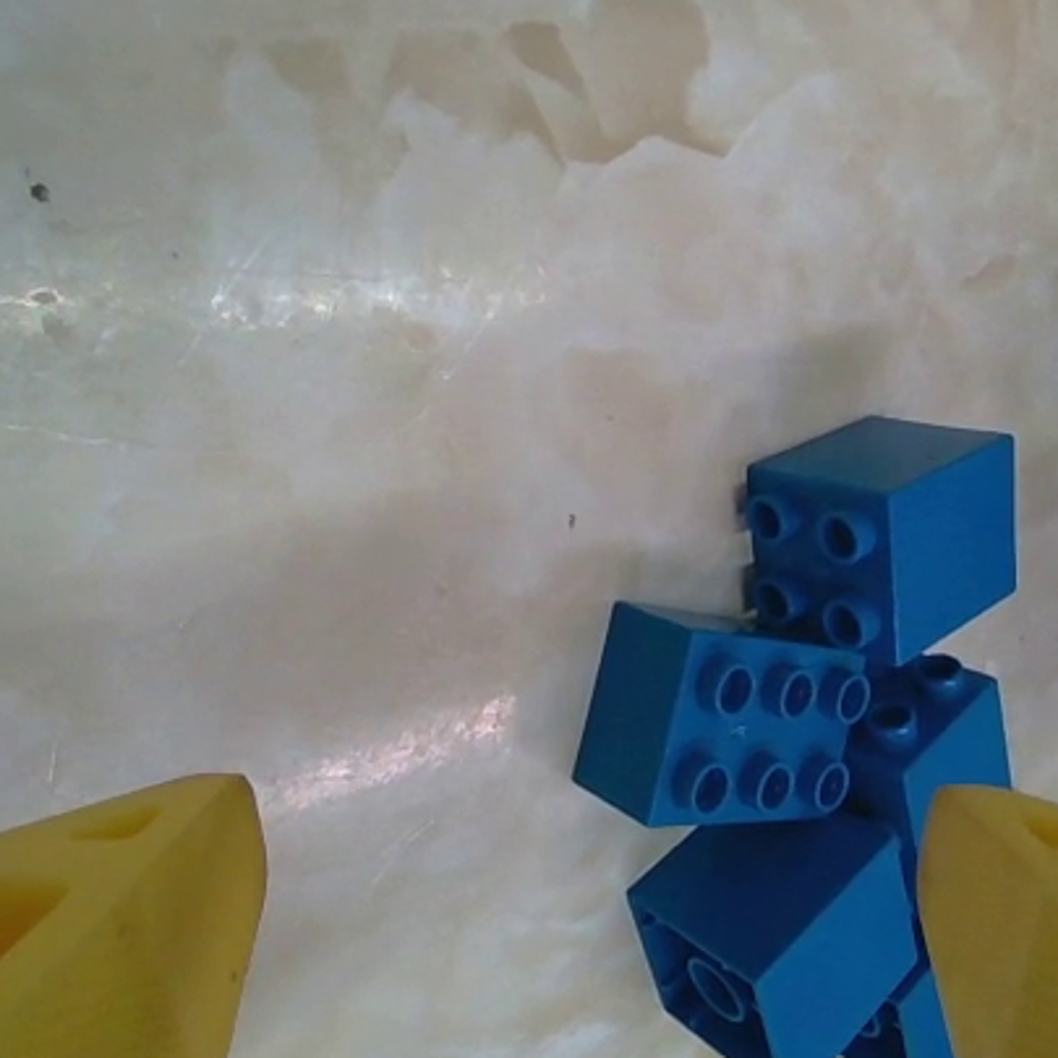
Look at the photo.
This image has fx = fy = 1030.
Does the blue brick at <719, 722> have a width smaller than 2 cm? (yes/no) -> no
Horizontally speaking, does the blue brick at <719, 722> need to move left or right to be in the middle of the image? -> left
